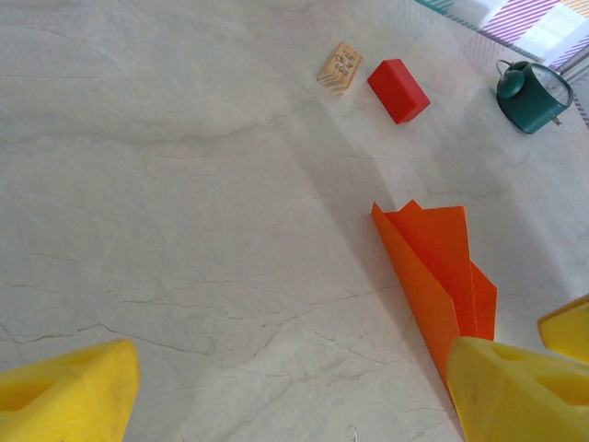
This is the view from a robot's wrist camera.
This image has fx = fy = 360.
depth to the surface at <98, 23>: 26.3 centimeters
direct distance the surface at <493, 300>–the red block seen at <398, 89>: 21.8 centimeters
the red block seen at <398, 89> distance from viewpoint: 36.2 centimeters
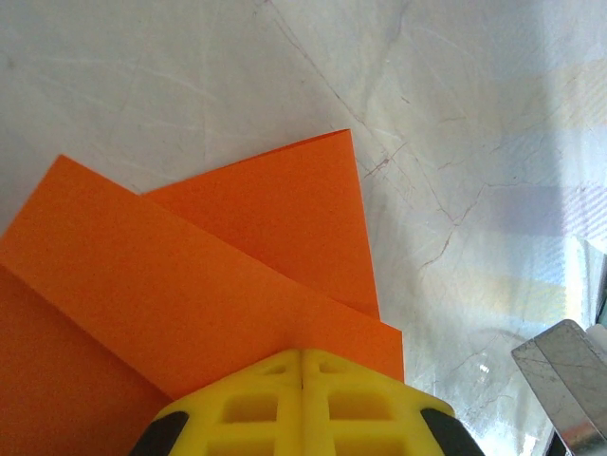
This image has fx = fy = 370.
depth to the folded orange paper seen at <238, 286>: 7.9 centimeters
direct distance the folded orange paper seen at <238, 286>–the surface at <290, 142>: 3.7 centimeters
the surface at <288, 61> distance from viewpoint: 8.9 centimeters
